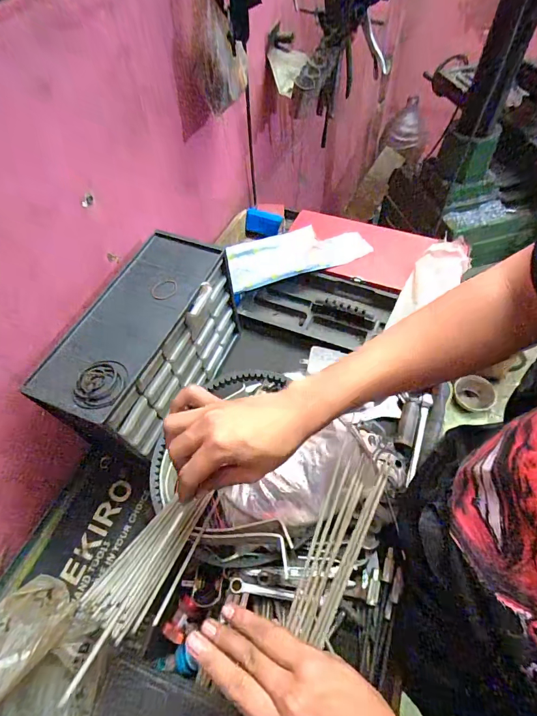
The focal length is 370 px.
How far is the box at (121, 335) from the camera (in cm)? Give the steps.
Edge pixels: (222, 250), (77, 431)
Real size ≈ 34.8 cm
Apparent size = √((222 − 77)² + (431 − 250)²) = 232 px
Depth = focal length × real size ÷ apparent size = 370 × 34.8 ÷ 232 = 55.5 cm
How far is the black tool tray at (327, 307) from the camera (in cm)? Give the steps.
Edge pixels: (247, 293), (379, 332)
Real size ≈ 27.1 cm
Apparent size = √((379 − 247)² + (332 − 293)²) = 138 px
Depth = focal length × real size ÷ apparent size = 370 × 27.1 ÷ 138 = 72.7 cm
